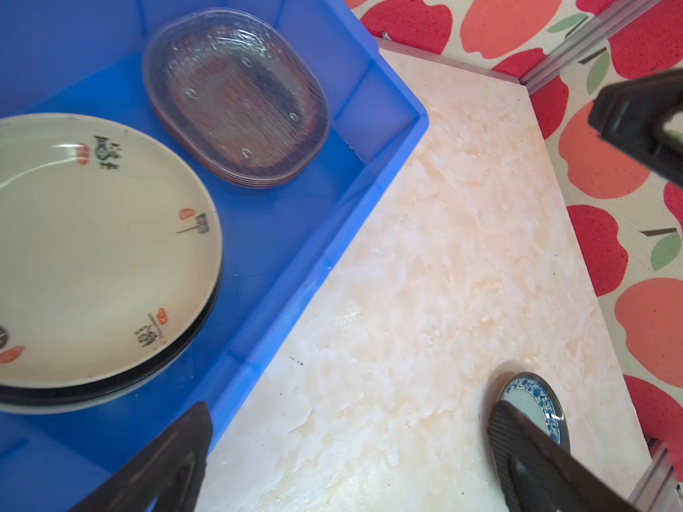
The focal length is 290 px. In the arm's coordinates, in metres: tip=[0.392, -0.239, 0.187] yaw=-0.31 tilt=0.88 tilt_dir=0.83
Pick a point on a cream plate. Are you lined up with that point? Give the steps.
Cream plate: pixel (72, 248)
Where the gripper would land if lowered straight down: (256, 375)
Gap right in the picture ≈ -0.130 m
Gap up in the picture ≈ 0.082 m
Picture right, in the arm's axes = (cos(yaw), sin(yaw)) = (cos(-0.31), sin(-0.31)) = (0.952, -0.305)
Picture up, in the arm's axes = (-sin(yaw), cos(yaw)) = (0.305, 0.952)
Move = gap right × picture right + gap up × picture up = -0.130 × (0.952, -0.305) + 0.082 × (0.305, 0.952) = (-0.099, 0.118) m
Target = tip + move = (0.392, -0.239) + (-0.099, 0.118) = (0.293, -0.121) m
Distance to move = √((-0.099)² + 0.118²) = 0.154 m
Lined up (within 0.02 m)? 0.154 ≥ 0.02, so no
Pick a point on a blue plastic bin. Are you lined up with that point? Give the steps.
Blue plastic bin: pixel (303, 284)
Where the gripper would land if lowered straight down: (256, 375)
Gap right in the picture ≈ 0.007 m
Gap up in the picture ≈ 0.057 m
Picture right, in the arm's axes = (cos(yaw), sin(yaw)) = (cos(-0.31), sin(-0.31)) = (0.952, -0.305)
Picture up, in the arm's axes = (-sin(yaw), cos(yaw)) = (0.305, 0.952)
Move = gap right × picture right + gap up × picture up = 0.007 × (0.952, -0.305) + 0.057 × (0.305, 0.952) = (0.024, 0.052) m
Target = tip + move = (0.392, -0.239) + (0.024, 0.052) = (0.416, -0.187) m
Distance to move = √(0.024² + 0.052²) = 0.057 m
Lined up (within 0.02 m)? 0.057 ≥ 0.02, so no
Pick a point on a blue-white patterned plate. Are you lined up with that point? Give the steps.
Blue-white patterned plate: pixel (533, 397)
Where the gripper would land if lowered straight down: (256, 375)
Gap right in the picture ≈ 0.370 m
Gap up in the picture ≈ -0.042 m
Picture right, in the arm's axes = (cos(yaw), sin(yaw)) = (cos(-0.31), sin(-0.31)) = (0.952, -0.305)
Picture up, in the arm's axes = (-sin(yaw), cos(yaw)) = (0.305, 0.952)
Move = gap right × picture right + gap up × picture up = 0.370 × (0.952, -0.305) + (-0.042) × (0.305, 0.952) = (0.339, -0.153) m
Target = tip + move = (0.392, -0.239) + (0.339, -0.153) = (0.731, -0.392) m
Distance to move = √(0.339² + (-0.153)²) = 0.372 m
Lined up (within 0.02 m)? 0.372 ≥ 0.02, so no
